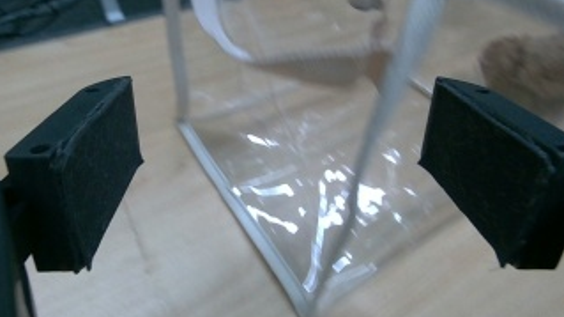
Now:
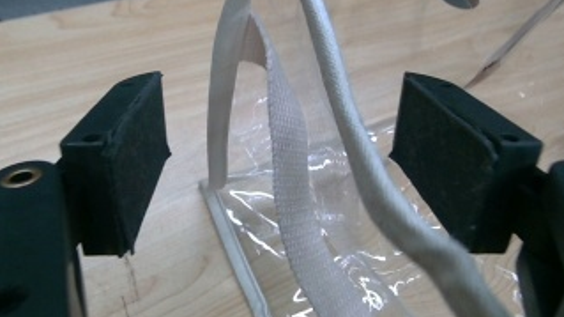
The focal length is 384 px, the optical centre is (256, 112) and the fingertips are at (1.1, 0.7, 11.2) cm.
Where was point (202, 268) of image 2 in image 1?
[179, 170]
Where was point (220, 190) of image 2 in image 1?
[191, 124]
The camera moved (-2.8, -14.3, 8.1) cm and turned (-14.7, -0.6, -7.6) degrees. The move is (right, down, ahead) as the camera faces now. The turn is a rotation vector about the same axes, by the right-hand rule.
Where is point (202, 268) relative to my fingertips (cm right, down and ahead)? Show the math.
In image 1: (179, 170)
Lens distortion: small
Without the rotation = (179, 170) rotated by (14.7, 0.6, 7.6) degrees = (183, 61)
Parallax in y = 61 - 268 = -207 px
Pixels from centre = 61 - 112 = -51 px
Depth = (focal length · move down - pixels from centre · move ahead) / parallax = (384 · (-14.3) - (-51) · 8.1) / (-207) = (-5491.2 - (-413.1)) / (-207) = -5078.1 / (-207) = 24.5 cm
Right of the camera = (x - centre x) · depth / focal length = (202 - 256) · 24.5 / 384 = -3.4 cm
Down from the camera = (y - centre y) · depth / focal length = (268 - 112) · 24.5 / 384 = 10.0 cm
From the fingertips = (right, down, depth) - fingertips = (-3.4, 10.0, 24.5) - (1.1, 0.7, 11.2) = (-4.5, 9.3, 13.3) cm
Between the fingers? no
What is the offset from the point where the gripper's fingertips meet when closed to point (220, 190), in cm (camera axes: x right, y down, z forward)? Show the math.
In image 1: (191, 124)
Lens distortion: small
Without the rotation = (191, 124) rotated by (14.7, 0.6, 7.6) degrees = (199, 16)
Parallax in y = 16 - 190 = -174 px
Pixels from centre = 16 - 112 = -96 px
Depth = (focal length · move down - pixels from centre · move ahead) / parallax = (384 · (-14.3) - (-96) · 8.1) / (-174) = (-5491.2 - (-777.6)) / (-174) = -4713.6 / (-174) = 27.1 cm
Right of the camera = (x - centre x) · depth / focal length = (220 - 256) · 27.1 / 384 = -2.5 cm
Down from the camera = (y - centre y) · depth / focal length = (190 - 112) · 27.1 / 384 = 5.5 cm
From the fingertips = (right, down, depth) - fingertips = (-2.5, 5.5, 27.1) - (1.1, 0.7, 11.2) = (-3.6, 4.8, 15.9) cm
Between the fingers? no
